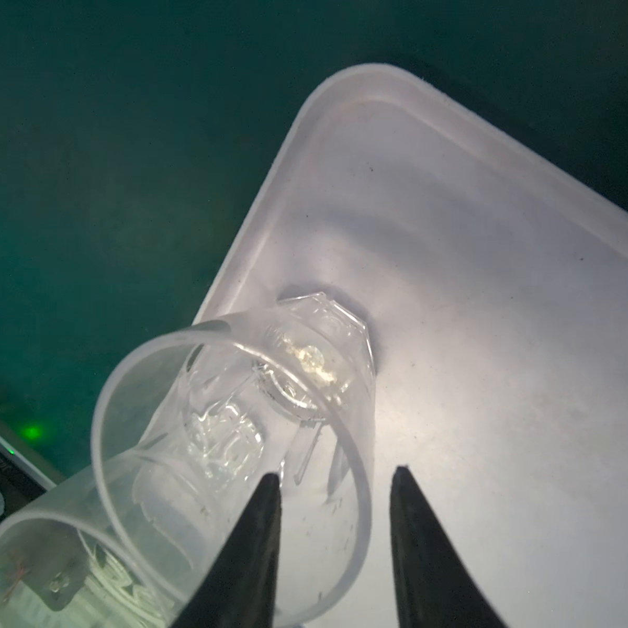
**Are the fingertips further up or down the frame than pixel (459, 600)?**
up

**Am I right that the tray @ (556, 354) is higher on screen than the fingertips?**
yes

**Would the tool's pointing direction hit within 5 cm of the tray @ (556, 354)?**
no

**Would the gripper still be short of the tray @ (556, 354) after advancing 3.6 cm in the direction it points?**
yes

